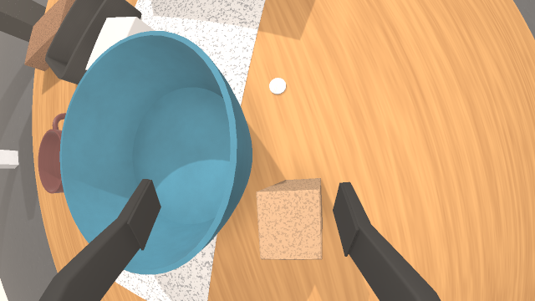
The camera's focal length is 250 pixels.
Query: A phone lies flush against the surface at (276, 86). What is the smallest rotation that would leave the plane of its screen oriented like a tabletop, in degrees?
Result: 0°
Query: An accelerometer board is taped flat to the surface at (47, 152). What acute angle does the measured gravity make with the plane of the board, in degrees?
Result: 0°
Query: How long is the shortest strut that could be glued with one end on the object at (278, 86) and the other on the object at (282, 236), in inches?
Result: 4.0in
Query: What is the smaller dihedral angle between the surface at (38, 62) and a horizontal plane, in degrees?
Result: 90°
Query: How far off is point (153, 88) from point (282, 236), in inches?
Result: 10.1in
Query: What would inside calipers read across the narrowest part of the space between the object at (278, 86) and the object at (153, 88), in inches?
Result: 1.7in
